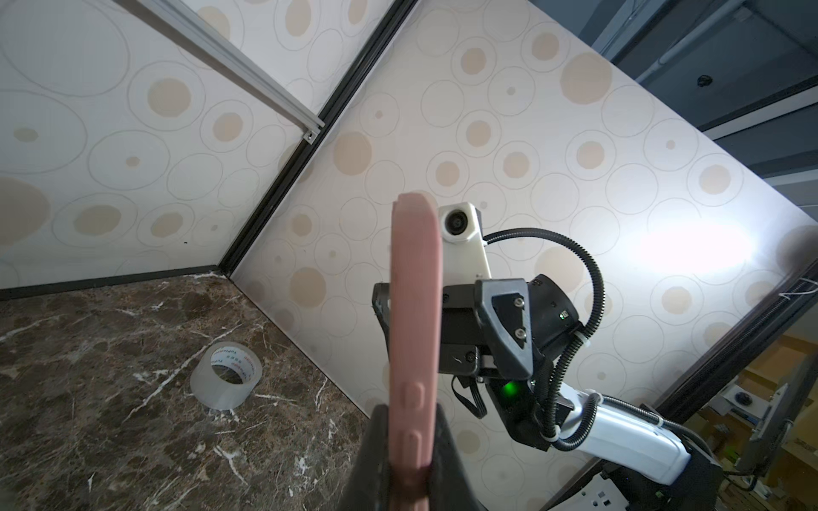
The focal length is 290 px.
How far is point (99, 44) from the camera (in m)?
0.331
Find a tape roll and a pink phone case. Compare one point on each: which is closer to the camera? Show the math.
Tape roll: pixel (220, 394), depth ≈ 45.1 cm
Pink phone case: pixel (416, 286), depth ≈ 6.3 cm
Compare the depths: 6.3 < 45.1
Answer: pink phone case
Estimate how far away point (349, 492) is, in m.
0.061
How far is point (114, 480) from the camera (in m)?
0.322
